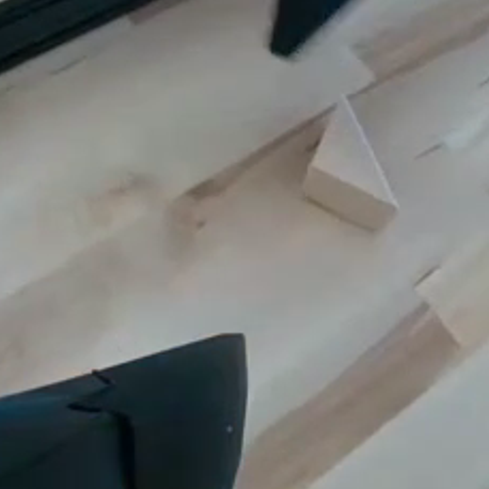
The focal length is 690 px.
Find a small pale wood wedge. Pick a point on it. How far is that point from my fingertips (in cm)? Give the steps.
Where the fingertips would meet: pixel (375, 367), depth ≈ 11.0 cm
Small pale wood wedge: pixel (351, 171), depth ≈ 29.4 cm
Forward = object depth − fingertip depth = 29.4 − 11.0 = 18.4 cm
Right of the fingertips ≈ 0.7 cm
Down from the fingertips ≈ -5.1 cm
Straight-line distance = √(forward² + right² + down²) = √(18.4² + 0.7² + (-5.1)²) = 19.1 cm
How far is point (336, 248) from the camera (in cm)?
31.1
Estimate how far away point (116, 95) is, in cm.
32.2
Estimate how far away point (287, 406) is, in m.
0.282
